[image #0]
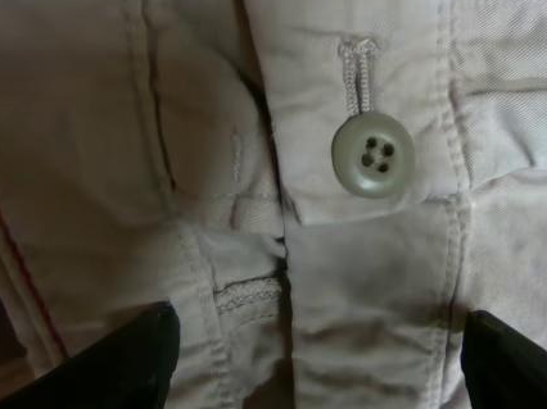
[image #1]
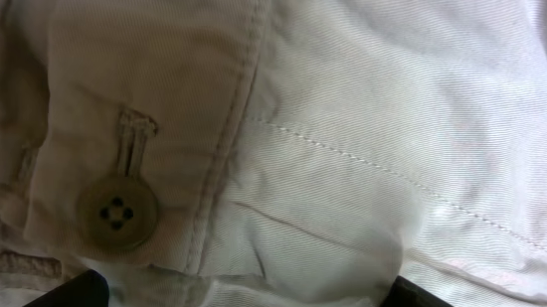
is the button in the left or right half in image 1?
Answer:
left
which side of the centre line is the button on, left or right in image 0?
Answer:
right
